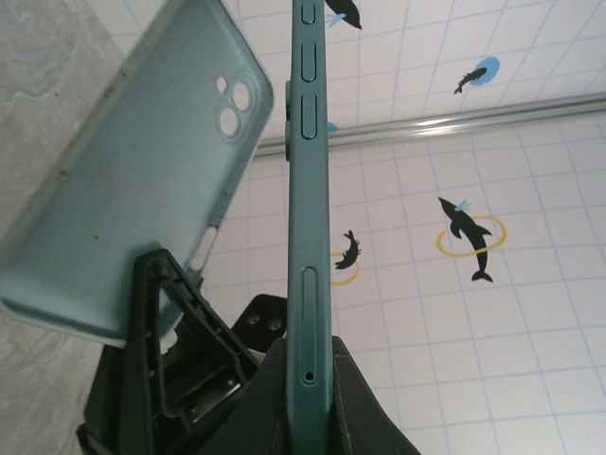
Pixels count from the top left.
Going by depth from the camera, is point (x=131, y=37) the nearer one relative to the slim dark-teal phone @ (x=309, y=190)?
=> no
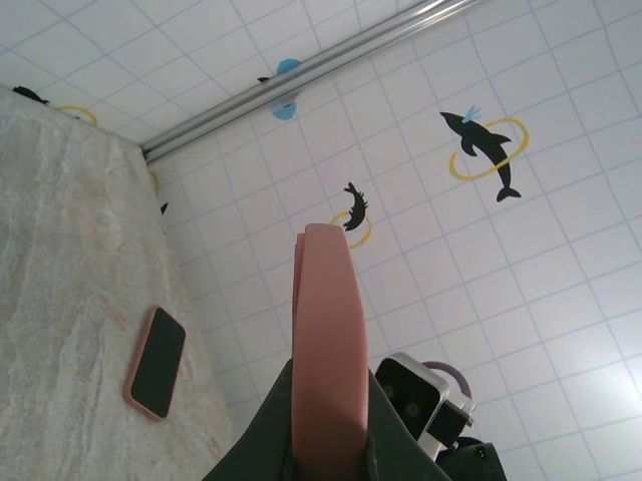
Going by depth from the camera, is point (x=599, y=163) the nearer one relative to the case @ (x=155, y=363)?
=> no
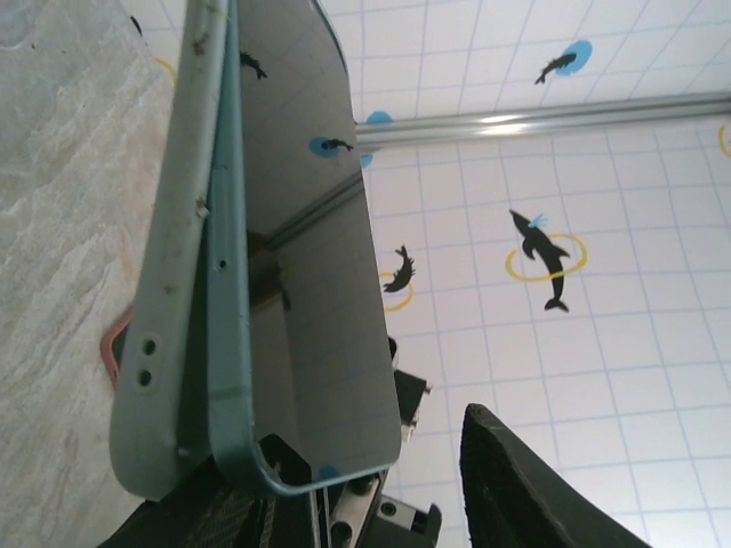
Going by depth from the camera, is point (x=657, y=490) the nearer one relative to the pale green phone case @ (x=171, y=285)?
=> no
